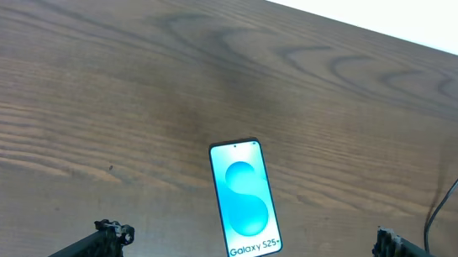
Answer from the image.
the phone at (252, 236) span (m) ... 0.161
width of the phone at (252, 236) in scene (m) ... 0.074
